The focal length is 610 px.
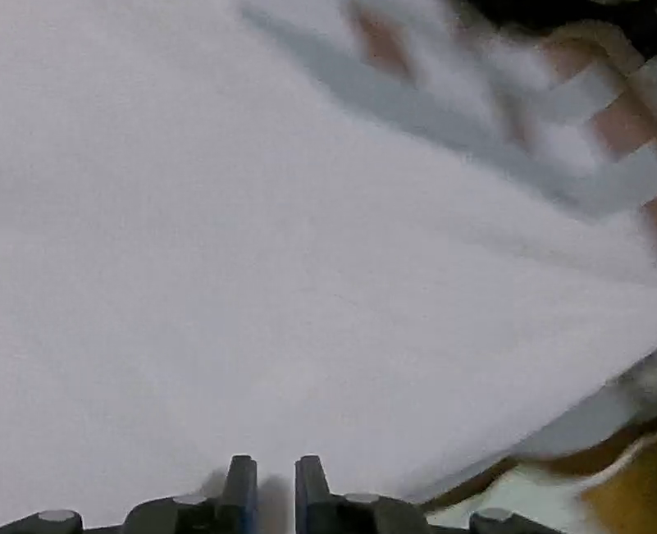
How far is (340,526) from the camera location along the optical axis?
10.1 centimetres

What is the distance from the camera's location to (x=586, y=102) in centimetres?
71.1

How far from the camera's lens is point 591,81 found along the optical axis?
0.714 meters

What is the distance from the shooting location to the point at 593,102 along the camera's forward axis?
707mm

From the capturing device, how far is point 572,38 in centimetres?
72.9

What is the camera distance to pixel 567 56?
0.734 m

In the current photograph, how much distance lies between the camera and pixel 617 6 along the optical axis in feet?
2.282
